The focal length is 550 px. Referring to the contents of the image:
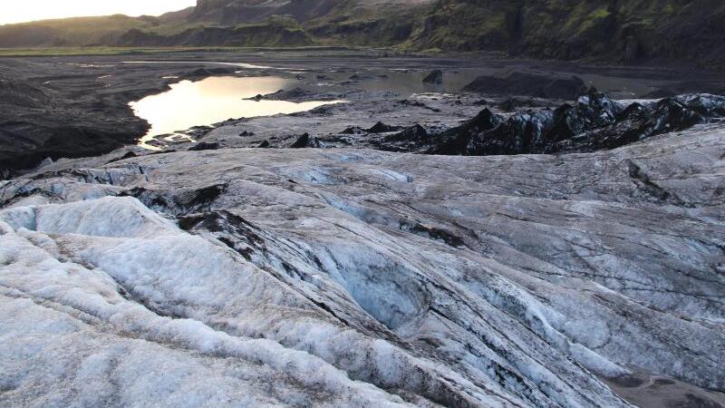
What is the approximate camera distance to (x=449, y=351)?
41.2 feet

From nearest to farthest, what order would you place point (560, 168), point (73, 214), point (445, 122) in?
point (73, 214)
point (560, 168)
point (445, 122)

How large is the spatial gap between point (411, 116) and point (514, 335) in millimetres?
58008

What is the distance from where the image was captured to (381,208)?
2423cm

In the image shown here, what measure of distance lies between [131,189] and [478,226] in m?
15.5

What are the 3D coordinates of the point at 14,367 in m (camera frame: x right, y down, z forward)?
(-5.83, 2.74, 9.21)

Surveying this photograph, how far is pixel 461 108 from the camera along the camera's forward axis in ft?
259

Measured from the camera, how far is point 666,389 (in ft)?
53.8

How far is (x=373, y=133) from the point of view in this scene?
48.9 metres

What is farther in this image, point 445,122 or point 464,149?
point 445,122

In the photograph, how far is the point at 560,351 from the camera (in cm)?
1655

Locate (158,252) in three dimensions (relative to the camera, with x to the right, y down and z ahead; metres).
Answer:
(-4.80, 1.14, 12.94)

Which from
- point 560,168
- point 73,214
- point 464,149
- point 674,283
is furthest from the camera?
point 464,149

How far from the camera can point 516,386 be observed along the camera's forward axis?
12688mm

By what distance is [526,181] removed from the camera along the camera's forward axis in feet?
100

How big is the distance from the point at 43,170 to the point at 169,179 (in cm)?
2676

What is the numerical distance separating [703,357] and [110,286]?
17620 millimetres

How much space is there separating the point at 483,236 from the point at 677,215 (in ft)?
31.4

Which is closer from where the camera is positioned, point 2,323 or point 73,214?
point 2,323

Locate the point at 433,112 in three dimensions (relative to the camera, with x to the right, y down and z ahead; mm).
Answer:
(9598, -12288, 74312)

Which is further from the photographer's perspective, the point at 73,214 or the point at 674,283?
the point at 674,283

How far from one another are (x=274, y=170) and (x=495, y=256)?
13.1 metres

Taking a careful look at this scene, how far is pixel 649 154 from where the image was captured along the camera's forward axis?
3089 cm
